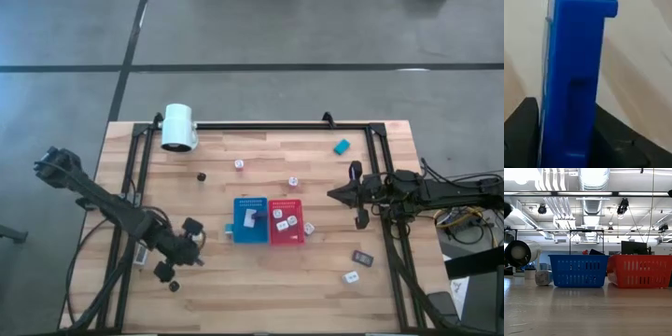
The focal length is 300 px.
What's the camera's distance to the blue digital timer seen at <577, 64>? 7.5 cm or so.
Tell me how far into the scene the spot at pixel <504, 6> sits, measured from the camera. The camera is 17.0 cm from the spot at pixel <504, 6>.
The spot at pixel <642, 40> closer than the spot at pixel <568, 108>? No
Quick one: the spot at pixel <582, 9> nearer the lens than the spot at pixel <629, 111>? Yes
The spot at pixel <577, 14> is less than 4.8 cm from camera, true? No
What's the depth of the spot at pixel <508, 133> in this frame? It's about 7.4 cm away.
